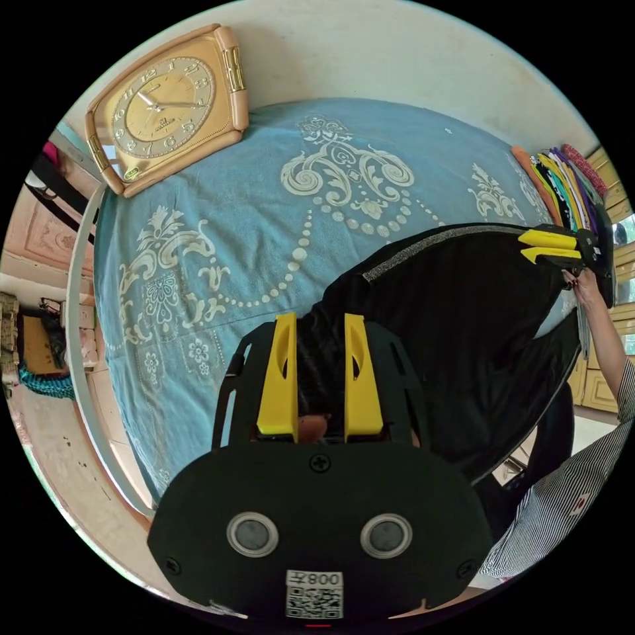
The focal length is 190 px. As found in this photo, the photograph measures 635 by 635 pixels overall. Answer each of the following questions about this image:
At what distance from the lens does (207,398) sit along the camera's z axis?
242 mm

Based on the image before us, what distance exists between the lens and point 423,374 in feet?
0.766

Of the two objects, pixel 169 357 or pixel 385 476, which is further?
pixel 169 357

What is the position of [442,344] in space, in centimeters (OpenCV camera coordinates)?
(17.6, 3.1, 23.5)

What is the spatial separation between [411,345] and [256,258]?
0.250m

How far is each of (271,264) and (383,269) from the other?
156mm

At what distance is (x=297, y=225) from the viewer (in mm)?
258

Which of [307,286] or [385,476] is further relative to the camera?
[307,286]

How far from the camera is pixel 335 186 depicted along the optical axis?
0.262 meters

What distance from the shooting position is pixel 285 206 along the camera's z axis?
259mm

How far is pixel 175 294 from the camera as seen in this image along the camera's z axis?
0.817ft

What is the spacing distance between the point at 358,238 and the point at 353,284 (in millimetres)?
78

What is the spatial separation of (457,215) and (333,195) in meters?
0.244

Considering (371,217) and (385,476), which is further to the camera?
(371,217)

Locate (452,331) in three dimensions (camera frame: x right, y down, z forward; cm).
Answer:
(19.7, 1.3, 23.7)

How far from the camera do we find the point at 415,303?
0.777 ft

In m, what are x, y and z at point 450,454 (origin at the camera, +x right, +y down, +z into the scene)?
(0.216, 0.218, 0.217)

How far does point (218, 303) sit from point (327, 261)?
0.556 feet

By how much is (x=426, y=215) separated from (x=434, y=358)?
9.50 inches

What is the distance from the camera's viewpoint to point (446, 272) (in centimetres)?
24.4

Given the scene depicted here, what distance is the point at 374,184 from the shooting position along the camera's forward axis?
0.862 ft
